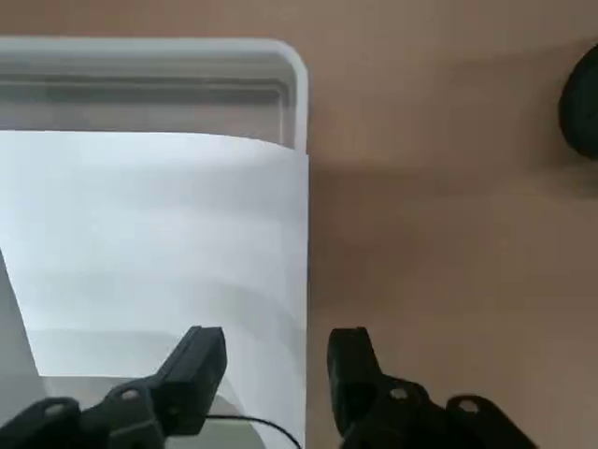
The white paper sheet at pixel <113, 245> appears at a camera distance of 272 mm.
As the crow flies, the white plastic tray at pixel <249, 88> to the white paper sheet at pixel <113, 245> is 155 mm.
